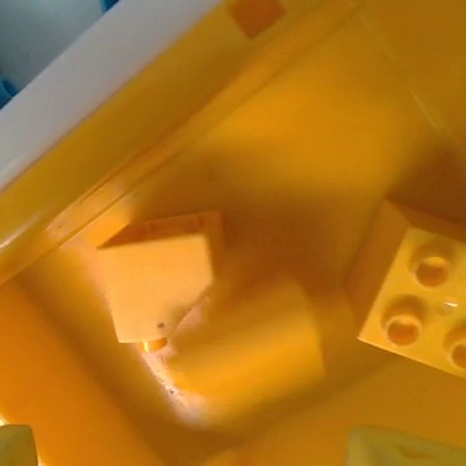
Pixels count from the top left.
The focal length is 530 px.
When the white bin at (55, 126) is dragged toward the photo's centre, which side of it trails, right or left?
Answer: Left.
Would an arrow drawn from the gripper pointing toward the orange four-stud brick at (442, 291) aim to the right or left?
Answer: Right.
